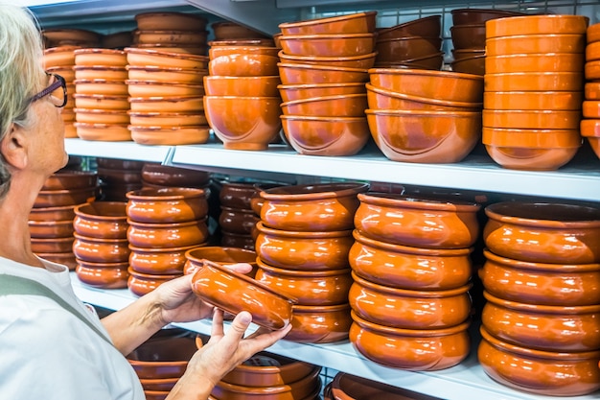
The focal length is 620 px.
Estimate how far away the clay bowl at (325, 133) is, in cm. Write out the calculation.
Edge pixels: (284, 133), (369, 136)
True span ≈ 16.8 cm
Span in pixels = sqrt((369 - 284)^2 + (136 - 133)^2) = 85 px
Depth = focal length * true span / span in pixels = 620 * 16.8 / 85 = 122.5 cm
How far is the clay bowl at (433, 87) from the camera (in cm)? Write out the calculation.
Edge pixels: (369, 78), (483, 89)
True span ≈ 19.7 cm
Span in pixels = sqrt((483 - 369)^2 + (89 - 78)^2) = 115 px
Depth = focal length * true span / span in pixels = 620 * 19.7 / 115 = 106.2 cm
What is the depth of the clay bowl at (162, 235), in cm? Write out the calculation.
Edge pixels: (126, 234), (208, 233)
True span ≈ 20.4 cm
Span in pixels = sqrt((208 - 126)^2 + (234 - 233)^2) = 82 px
Depth = focal length * true span / span in pixels = 620 * 20.4 / 82 = 154.2 cm
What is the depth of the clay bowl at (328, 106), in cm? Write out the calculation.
Edge pixels: (281, 109), (367, 104)
True span ≈ 16.6 cm
Span in pixels = sqrt((367 - 281)^2 + (109 - 104)^2) = 86 px
Depth = focal length * true span / span in pixels = 620 * 16.6 / 86 = 119.7 cm
